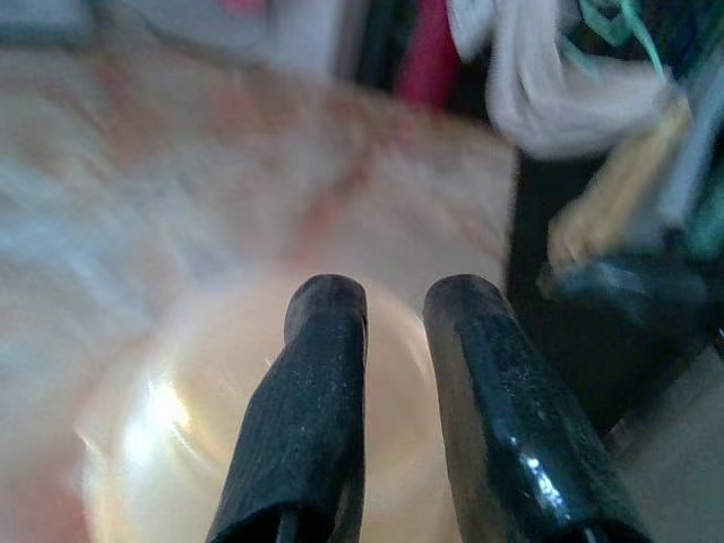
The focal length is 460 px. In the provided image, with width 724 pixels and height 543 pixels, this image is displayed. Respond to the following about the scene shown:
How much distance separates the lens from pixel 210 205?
323mm

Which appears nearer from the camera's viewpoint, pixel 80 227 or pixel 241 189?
pixel 80 227

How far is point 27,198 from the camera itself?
0.927 ft

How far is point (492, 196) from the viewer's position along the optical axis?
1.502 ft

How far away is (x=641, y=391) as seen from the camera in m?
0.87

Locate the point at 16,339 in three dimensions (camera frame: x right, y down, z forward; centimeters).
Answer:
(-15.3, 3.0, 19.7)

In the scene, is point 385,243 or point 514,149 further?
point 514,149

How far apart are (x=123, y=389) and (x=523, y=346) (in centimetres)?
17.4

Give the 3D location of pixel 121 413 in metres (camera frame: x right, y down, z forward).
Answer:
(-0.095, 0.056, 0.176)

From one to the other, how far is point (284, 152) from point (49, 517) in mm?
347

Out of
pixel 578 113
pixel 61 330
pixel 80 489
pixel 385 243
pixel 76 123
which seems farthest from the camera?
pixel 578 113

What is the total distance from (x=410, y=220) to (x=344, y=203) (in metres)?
0.06

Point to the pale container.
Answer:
(160, 454)

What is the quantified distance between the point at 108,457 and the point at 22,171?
0.799ft

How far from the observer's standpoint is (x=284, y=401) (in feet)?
0.20

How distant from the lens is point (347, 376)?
66 mm

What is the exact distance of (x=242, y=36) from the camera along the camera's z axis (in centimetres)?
77.2

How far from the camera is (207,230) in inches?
11.66
